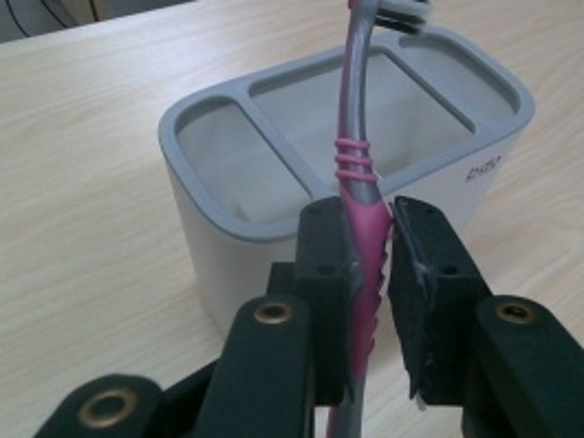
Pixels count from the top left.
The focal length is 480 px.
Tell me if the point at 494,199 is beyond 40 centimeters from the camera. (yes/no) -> No.
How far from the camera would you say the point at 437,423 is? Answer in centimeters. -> Approximately 22.5 centimeters.
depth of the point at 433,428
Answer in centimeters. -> Approximately 22.4 centimeters.
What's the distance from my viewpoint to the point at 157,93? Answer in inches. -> Approximately 14.1 inches.
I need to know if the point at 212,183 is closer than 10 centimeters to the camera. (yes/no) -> No.
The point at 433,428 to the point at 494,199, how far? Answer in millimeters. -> Approximately 159 millimeters.
